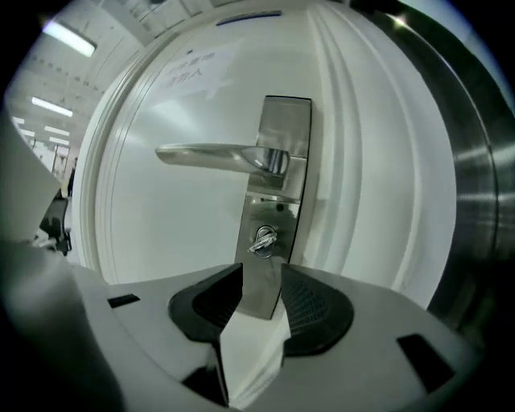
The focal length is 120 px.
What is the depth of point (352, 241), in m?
0.10
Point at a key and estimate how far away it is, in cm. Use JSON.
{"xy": [263, 241], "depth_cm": 13.7}
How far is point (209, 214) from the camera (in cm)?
16.3
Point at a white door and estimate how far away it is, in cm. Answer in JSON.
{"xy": [161, 242], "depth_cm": 18.1}
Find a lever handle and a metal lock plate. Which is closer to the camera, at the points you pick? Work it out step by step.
Lever handle: at (212, 155), depth ≈ 9.1 cm
Metal lock plate: at (286, 121), depth ≈ 13.9 cm
Depths: 9.1 < 13.9
Answer: lever handle
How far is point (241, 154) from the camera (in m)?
0.09
